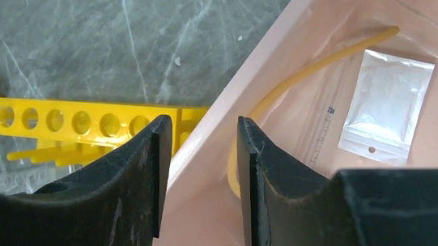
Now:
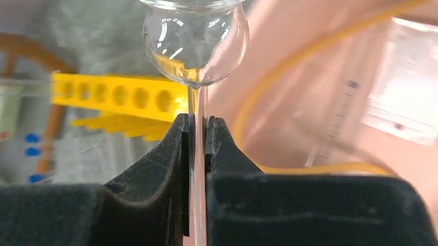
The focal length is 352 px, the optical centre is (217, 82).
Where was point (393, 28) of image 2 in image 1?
[365, 59]
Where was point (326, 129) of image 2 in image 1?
[305, 153]
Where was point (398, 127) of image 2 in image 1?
[371, 150]
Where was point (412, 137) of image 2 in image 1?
[384, 159]
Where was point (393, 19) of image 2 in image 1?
[365, 51]
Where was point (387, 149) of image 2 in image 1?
hidden
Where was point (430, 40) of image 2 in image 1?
[397, 70]
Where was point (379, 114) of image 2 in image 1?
[353, 138]
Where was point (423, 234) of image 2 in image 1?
on the gripper
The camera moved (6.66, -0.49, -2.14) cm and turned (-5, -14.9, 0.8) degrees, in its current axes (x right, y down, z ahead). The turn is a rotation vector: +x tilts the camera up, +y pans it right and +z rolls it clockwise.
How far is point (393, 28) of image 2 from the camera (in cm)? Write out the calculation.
Same point in image 1: (365, 59)
Lens distortion: small
Corrected for the turn = (365, 59) rotated by (5, 14.9, -0.8) degrees = (491, 18)
Shift in x = 491 - 393 = 98 px
Pixels from centre = 491 - 217 = 274 px
Depth = (focal length * move right - pixels from centre * move ahead) / shift = (352 * 6.66 - 274 * (-2.14)) / 98 = (2344.32 - (-586.36)) / 98 = 2930.68 / 98 = 29.9 cm
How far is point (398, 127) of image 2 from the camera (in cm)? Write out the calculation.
Same point in image 1: (371, 150)
Lens distortion: small
Corrected for the turn = (371, 150) rotated by (5, 14.9, -0.8) degrees = (495, 124)
Shift in x = 495 - 398 = 97 px
Pixels from centre = 495 - 217 = 278 px
Depth = (focal length * move right - pixels from centre * move ahead) / shift = (352 * 6.66 - 278 * (-2.14)) / 97 = (2344.32 - (-594.92)) / 97 = 2939.24 / 97 = 30.3 cm
